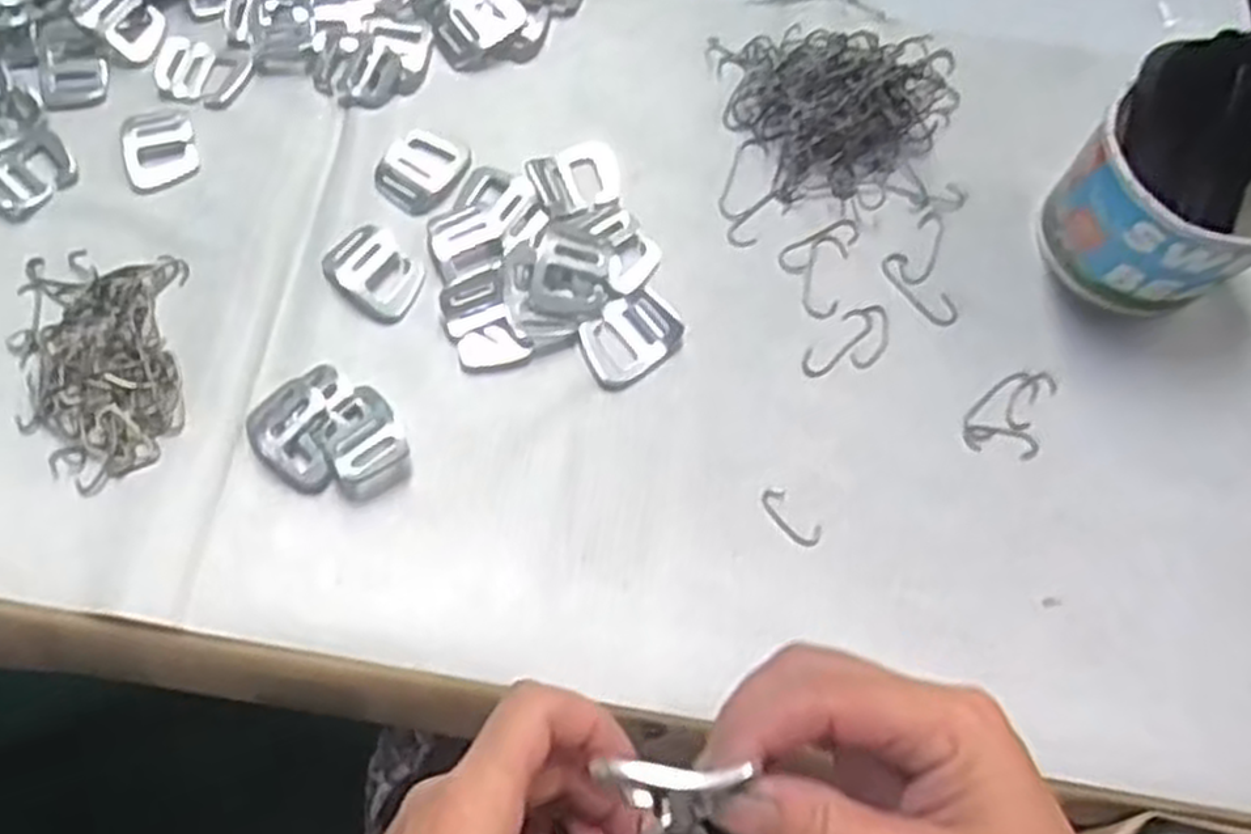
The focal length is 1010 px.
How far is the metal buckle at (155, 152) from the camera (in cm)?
49.7
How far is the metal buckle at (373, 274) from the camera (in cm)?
46.7
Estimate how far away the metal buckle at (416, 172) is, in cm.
49.8
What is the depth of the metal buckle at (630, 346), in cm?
45.7
